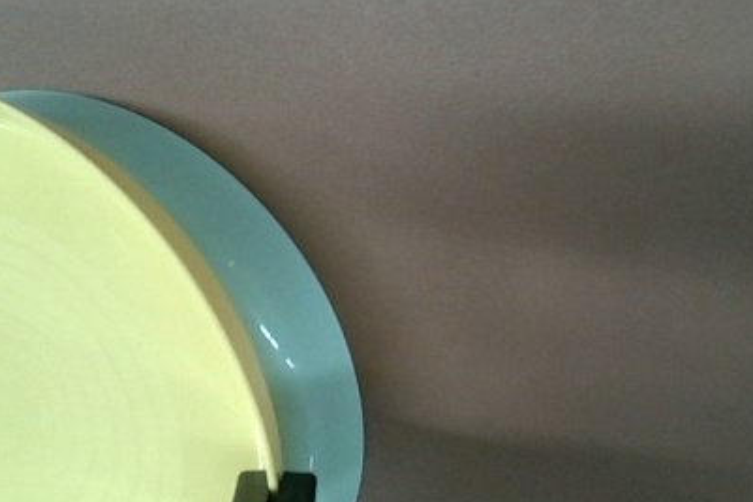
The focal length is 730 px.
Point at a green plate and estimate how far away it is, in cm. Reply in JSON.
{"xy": [290, 309], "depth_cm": 17.5}
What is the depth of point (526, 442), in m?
0.18
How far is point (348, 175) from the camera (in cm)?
17.2
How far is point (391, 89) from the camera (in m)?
0.16
